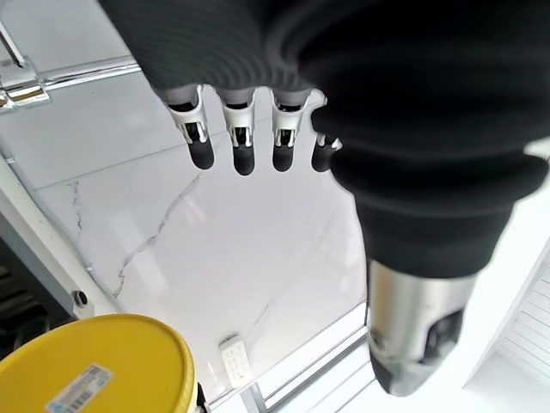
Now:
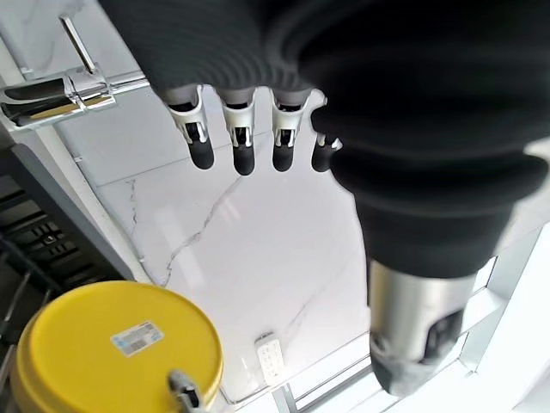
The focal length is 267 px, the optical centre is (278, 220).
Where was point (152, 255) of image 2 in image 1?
[101, 262]
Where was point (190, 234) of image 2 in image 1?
[146, 237]
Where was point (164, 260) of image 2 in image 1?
[116, 267]
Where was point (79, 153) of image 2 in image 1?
[12, 154]
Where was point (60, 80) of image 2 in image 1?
out of view
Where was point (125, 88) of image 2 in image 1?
[65, 82]
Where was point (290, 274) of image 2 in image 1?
[254, 274]
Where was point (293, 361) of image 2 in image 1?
[260, 361]
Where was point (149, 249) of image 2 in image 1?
[98, 255]
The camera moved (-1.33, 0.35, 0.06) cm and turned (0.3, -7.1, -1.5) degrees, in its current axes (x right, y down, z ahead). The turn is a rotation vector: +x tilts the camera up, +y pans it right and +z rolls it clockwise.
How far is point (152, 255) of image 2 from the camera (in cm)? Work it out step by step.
Match in image 1: (101, 262)
Lens distortion: small
Without the rotation = (101, 262) rotated by (-0.3, 7.1, 1.5) degrees = (144, 257)
Shift in x = 144 − 152 = -8 px, too small to triangulate
Depth ≈ 55.4 cm
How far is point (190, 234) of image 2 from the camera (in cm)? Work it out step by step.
Match in image 1: (146, 237)
Lens distortion: small
Without the rotation = (146, 237) rotated by (-0.3, 7.1, 1.5) degrees = (185, 235)
Shift in x = 185 − 190 = -5 px, too small to triangulate
Depth ≈ 57.2 cm
